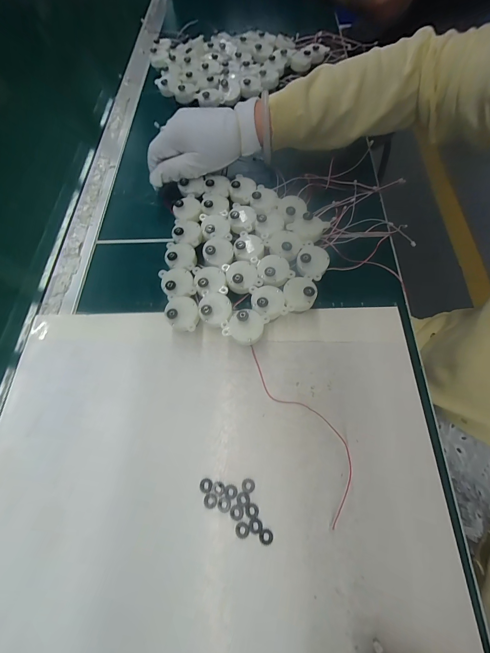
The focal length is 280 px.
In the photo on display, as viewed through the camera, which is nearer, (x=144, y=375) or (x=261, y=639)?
(x=261, y=639)

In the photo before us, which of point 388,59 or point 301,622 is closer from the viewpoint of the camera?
point 301,622

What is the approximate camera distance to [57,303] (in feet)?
1.017

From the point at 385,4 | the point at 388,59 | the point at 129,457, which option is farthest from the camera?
the point at 385,4

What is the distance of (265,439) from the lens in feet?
0.801

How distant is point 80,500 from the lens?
0.235 meters

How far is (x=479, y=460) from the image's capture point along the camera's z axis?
0.226 meters

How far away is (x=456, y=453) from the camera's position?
0.807ft

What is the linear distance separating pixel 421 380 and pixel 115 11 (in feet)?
4.086

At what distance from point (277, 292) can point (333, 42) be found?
0.504 m

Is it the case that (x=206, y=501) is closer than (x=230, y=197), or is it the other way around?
(x=206, y=501)

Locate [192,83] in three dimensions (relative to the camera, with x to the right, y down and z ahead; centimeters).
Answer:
(-7.9, -36.8, 42.8)

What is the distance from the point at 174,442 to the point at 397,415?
19.6 centimetres

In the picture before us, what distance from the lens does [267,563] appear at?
0.688 feet

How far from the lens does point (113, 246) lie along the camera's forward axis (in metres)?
0.343

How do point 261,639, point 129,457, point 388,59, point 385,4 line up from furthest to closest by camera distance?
1. point 385,4
2. point 388,59
3. point 129,457
4. point 261,639

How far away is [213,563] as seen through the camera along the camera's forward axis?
0.209 m

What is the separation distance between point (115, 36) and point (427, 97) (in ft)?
3.549

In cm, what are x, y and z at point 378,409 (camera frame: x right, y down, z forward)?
(11.7, 7.3, 24.7)

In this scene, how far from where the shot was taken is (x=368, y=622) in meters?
0.191

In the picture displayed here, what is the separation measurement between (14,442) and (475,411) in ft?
1.273

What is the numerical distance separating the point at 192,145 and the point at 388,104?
0.208m

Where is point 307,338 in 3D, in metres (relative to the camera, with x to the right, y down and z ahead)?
(0.062, 0.012, 0.278)
